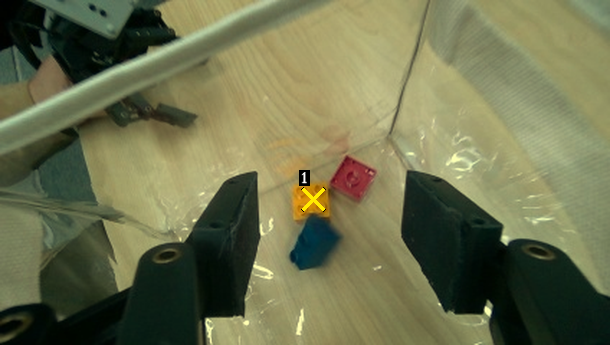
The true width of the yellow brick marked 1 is 32 mm.
